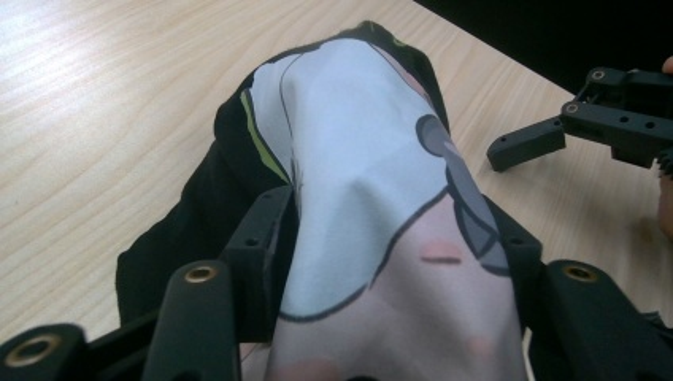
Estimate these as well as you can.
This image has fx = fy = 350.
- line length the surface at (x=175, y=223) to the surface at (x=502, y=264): 12.8 cm.
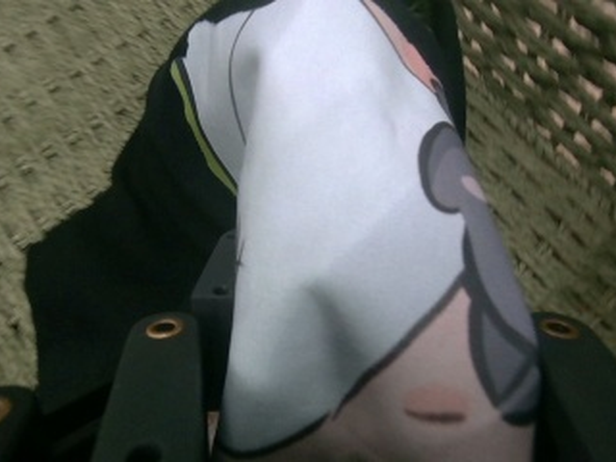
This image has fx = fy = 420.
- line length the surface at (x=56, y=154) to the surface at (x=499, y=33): 16.8 cm.
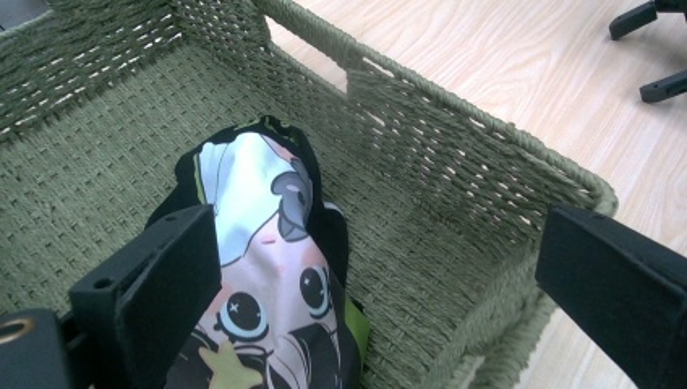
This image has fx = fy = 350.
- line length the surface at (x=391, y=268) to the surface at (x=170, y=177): 18.9 cm.
